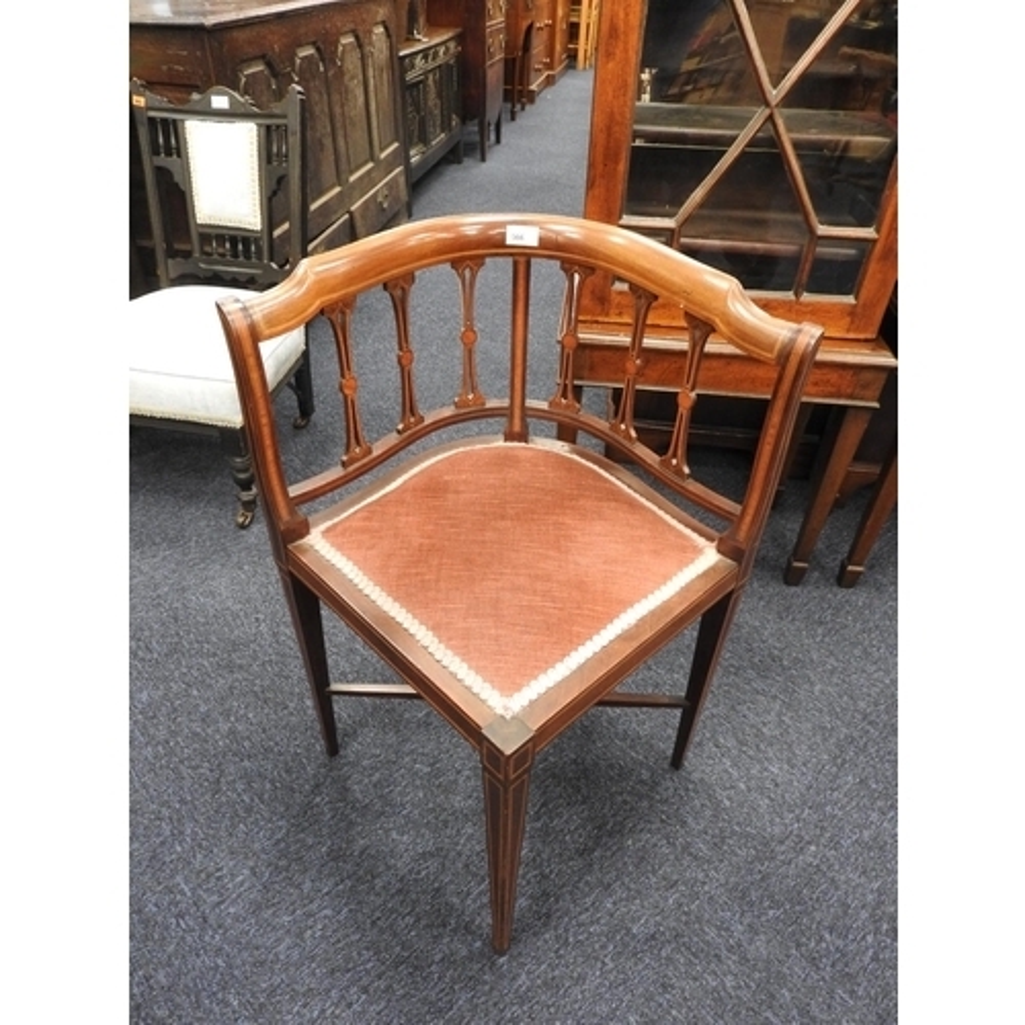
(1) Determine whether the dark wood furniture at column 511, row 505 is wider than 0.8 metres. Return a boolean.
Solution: False
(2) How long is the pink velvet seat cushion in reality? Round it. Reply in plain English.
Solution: From one end to the other, the pink velvet seat cushion is roughly 0.5 metres.
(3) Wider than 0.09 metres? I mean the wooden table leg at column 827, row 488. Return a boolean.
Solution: False
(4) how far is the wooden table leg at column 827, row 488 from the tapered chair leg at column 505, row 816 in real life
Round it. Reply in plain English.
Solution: The vector from the tapered chair leg at column 505, row 816 to the wooden table leg at column 827, row 488 has a length of 1.0 metres.
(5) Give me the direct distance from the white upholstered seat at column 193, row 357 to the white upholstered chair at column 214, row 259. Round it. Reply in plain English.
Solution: Between the white upholstered seat at column 193, row 357 and the white upholstered chair at column 214, row 259, the distance is 0.4 metres.
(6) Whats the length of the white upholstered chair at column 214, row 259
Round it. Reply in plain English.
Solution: At its longest, the white upholstered chair at column 214, row 259 measures roughly 0.9 metres.
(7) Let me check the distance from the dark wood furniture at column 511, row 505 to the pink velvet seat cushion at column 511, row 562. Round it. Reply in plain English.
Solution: Straight-line distance, the dark wood furniture at column 511, row 505 to the pink velvet seat cushion at column 511, row 562: 0.1 metres.
